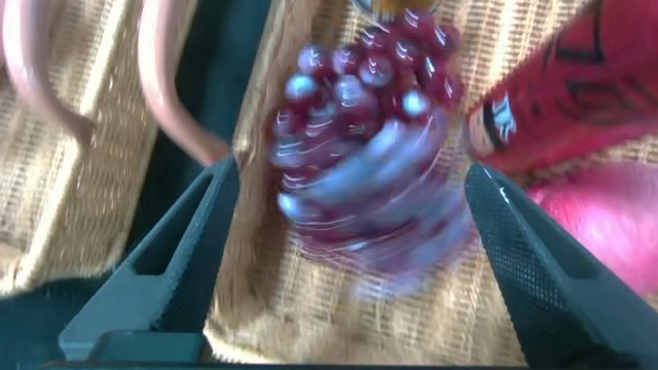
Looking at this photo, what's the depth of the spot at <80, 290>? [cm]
approximately 24.2 cm
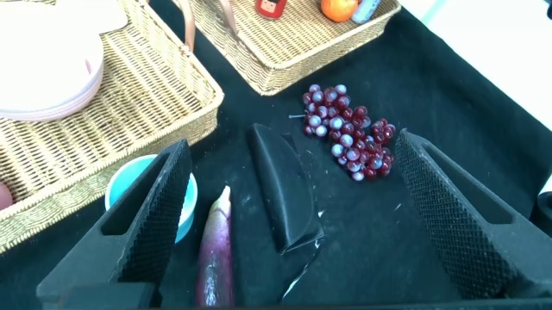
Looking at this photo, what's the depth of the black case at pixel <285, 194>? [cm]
approximately 35.4 cm
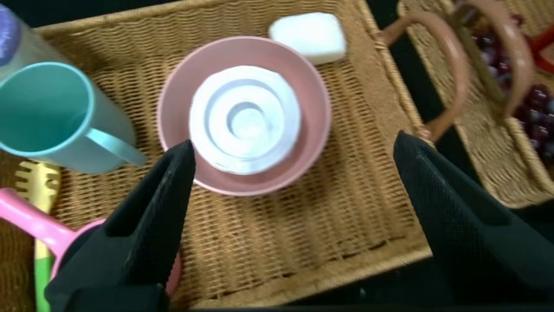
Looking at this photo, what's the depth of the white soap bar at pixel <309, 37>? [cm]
approximately 32.2 cm
